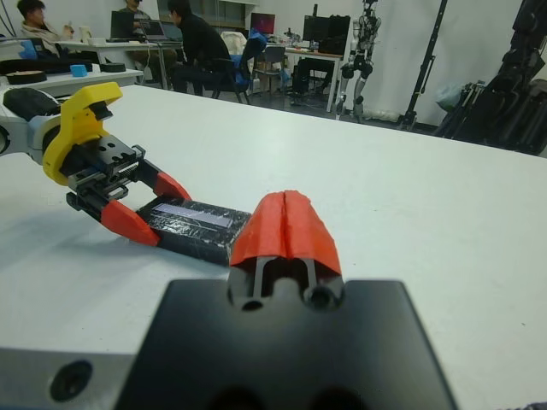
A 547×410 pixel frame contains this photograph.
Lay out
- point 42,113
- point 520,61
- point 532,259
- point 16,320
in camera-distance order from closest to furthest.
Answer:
point 16,320
point 42,113
point 532,259
point 520,61

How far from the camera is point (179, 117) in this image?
590 millimetres

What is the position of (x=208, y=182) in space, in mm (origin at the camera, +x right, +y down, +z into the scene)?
(-106, -56, 366)

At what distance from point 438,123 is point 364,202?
3300 mm

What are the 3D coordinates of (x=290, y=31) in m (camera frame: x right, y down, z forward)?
(0.116, -2.627, 3.508)

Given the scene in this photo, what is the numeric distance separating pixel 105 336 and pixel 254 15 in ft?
14.972

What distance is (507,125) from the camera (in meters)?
2.335

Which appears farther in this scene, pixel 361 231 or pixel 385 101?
pixel 385 101

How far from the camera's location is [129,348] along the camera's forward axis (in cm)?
17.6

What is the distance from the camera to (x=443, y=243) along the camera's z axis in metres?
0.291

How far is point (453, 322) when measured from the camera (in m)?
0.210

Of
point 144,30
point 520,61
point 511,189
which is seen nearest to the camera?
point 511,189

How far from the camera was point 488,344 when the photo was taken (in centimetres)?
19.6

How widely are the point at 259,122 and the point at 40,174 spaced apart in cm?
41.6

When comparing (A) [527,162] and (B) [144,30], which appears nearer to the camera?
(A) [527,162]

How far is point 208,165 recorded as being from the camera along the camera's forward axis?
1.339ft

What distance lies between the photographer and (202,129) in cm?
54.1

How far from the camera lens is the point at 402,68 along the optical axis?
2.835 meters

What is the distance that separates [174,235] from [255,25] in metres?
4.437

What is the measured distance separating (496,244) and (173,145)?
0.503 m

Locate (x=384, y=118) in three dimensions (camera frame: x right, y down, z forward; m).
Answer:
(1.265, -1.272, 3.148)

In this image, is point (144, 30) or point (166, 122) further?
point (144, 30)

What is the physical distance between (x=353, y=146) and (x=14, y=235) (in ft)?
1.718
